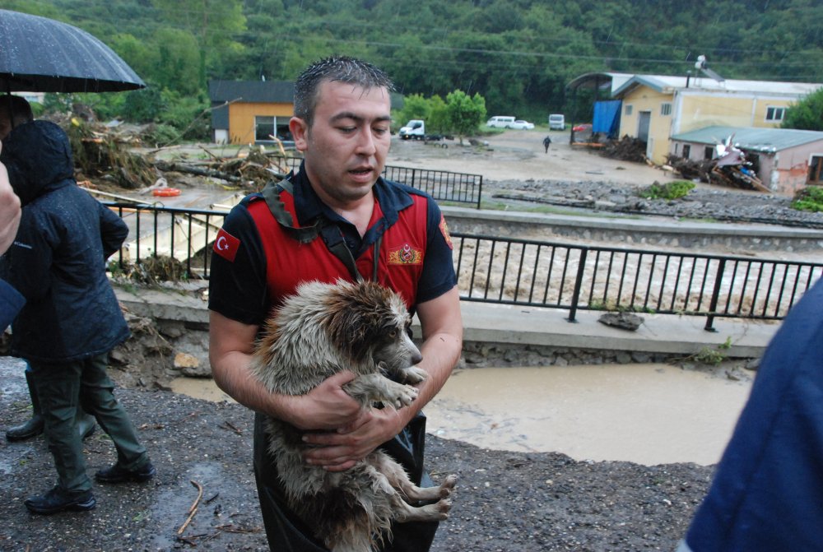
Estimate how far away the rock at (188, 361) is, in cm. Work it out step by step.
Edge pixels: (173, 360), (199, 360)
Physical span: about 32.3 cm
Span in pixels = 199 - 173 = 26 px
Focal length: about 560 px
Depth = focal length * physical span / span in pixels = 560 * 32.3 / 26 = 695.7 cm
